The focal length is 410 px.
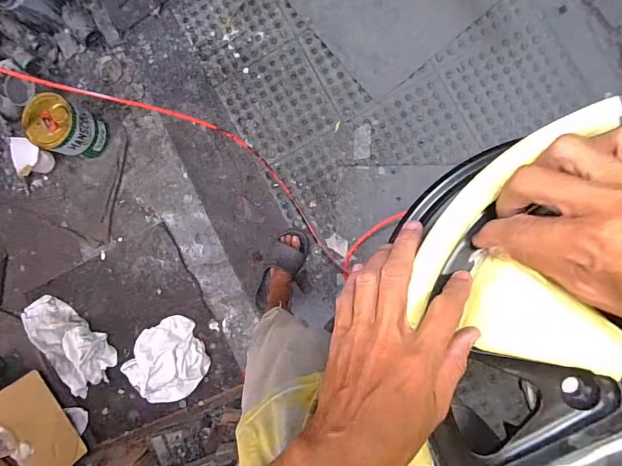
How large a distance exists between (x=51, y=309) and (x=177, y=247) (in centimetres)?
49.7

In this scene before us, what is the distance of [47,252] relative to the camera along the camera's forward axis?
4.439ft

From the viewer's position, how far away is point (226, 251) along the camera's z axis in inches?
49.62

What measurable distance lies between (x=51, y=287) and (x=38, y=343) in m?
0.190

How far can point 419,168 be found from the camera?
3.974ft

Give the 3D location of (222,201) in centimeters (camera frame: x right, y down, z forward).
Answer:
(-28.6, -10.1, 126.9)

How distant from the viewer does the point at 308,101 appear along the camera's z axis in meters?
1.225

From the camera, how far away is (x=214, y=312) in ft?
4.223

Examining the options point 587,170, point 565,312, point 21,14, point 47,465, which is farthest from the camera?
point 47,465

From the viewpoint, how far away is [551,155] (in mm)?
280

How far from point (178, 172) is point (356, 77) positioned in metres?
0.619

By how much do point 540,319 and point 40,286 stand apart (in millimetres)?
1524

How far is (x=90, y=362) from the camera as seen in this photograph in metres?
1.273

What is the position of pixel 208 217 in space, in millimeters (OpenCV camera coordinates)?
(-334, -50, 1274)

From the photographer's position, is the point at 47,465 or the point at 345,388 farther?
the point at 47,465

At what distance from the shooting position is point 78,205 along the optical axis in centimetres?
126.7

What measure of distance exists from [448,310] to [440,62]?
1082 millimetres

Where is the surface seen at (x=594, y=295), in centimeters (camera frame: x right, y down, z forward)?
(17.4, 3.9, 27.7)

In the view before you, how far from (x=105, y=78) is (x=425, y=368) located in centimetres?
137.2

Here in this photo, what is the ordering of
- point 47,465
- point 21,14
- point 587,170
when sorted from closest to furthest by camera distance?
point 587,170
point 21,14
point 47,465

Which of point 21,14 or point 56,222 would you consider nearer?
point 21,14

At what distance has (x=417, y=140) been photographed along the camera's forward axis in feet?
3.985

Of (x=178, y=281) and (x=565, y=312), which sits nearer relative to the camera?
(x=565, y=312)
